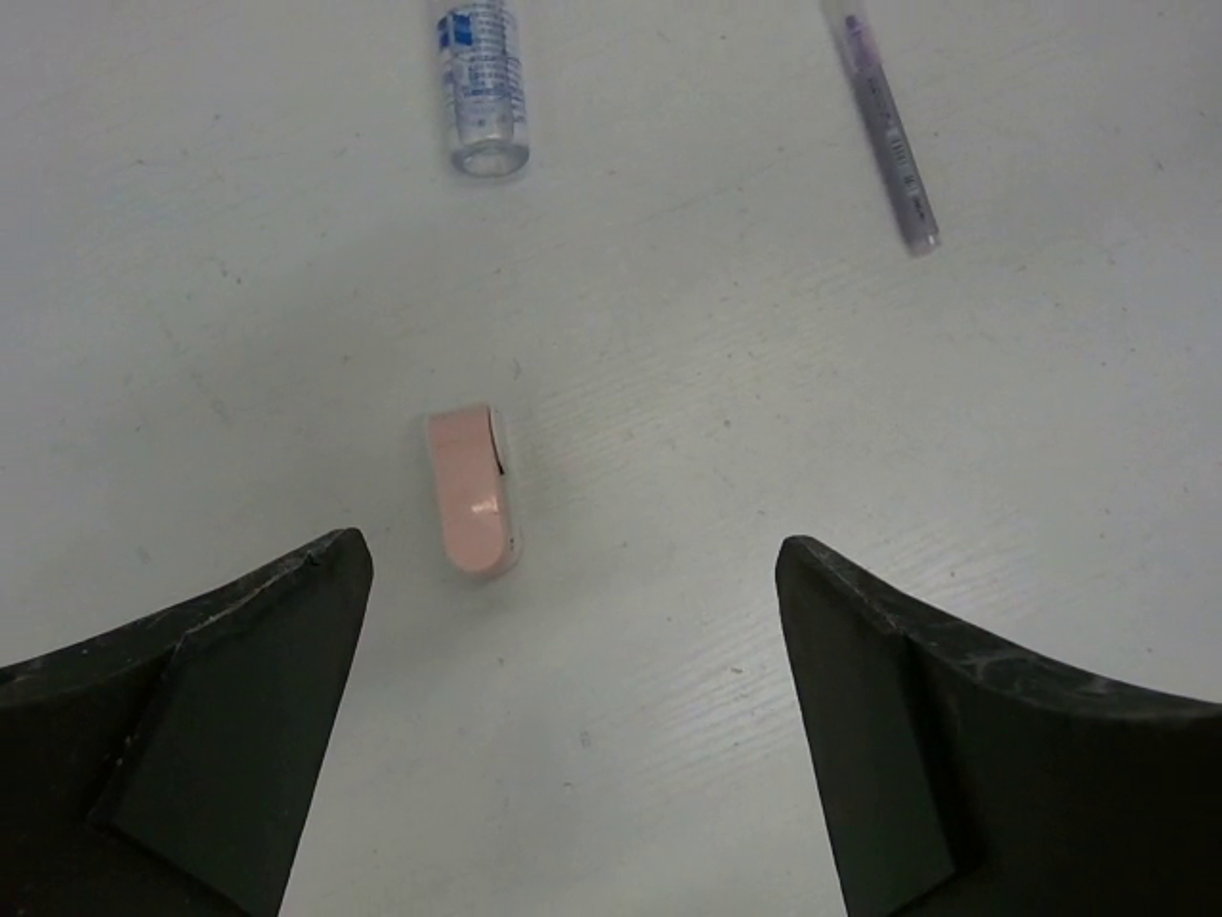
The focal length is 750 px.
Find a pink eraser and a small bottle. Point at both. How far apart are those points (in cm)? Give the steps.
Pink eraser: pixel (468, 463), depth ≈ 27.0 cm
Small bottle: pixel (478, 29), depth ≈ 29.3 cm
Gap across the image ≈ 17.1 cm
Depth gap = 29.3 - 27.0 = 2.3 cm
Straight-line distance = √(gap across the image² + depth gap²) = √(17.1² + 2.3²) = 17.3 cm
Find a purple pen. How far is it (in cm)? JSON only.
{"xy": [888, 138], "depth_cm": 31.5}
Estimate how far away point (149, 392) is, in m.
0.305
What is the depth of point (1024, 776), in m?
0.064
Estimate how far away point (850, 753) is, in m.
0.107
